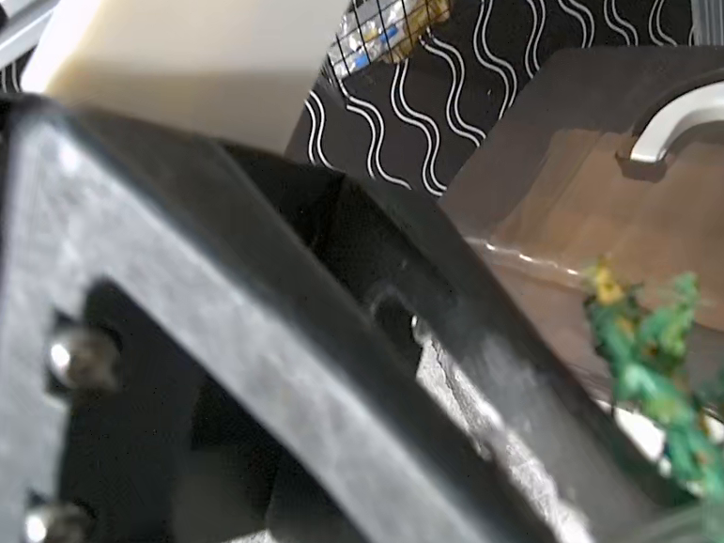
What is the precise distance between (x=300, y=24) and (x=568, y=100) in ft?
1.087

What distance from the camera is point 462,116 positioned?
0.578m

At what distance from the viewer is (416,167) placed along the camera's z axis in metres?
0.586

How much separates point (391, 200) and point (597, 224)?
0.251m

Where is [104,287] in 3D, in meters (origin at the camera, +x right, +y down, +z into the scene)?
(-0.030, 0.002, 0.072)

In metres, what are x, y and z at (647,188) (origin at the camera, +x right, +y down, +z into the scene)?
(0.140, -0.037, 0.318)

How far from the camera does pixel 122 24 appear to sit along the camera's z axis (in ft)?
0.267

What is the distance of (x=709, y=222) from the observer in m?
0.290

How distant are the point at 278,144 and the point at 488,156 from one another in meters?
0.307

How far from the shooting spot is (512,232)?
33.8 cm

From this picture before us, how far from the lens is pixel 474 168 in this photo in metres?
0.384

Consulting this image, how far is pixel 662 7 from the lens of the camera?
602mm

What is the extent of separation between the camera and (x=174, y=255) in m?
0.066

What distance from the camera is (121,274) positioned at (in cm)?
6.9

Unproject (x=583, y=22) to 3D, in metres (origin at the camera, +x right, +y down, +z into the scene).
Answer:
(0.196, -0.206, 0.580)
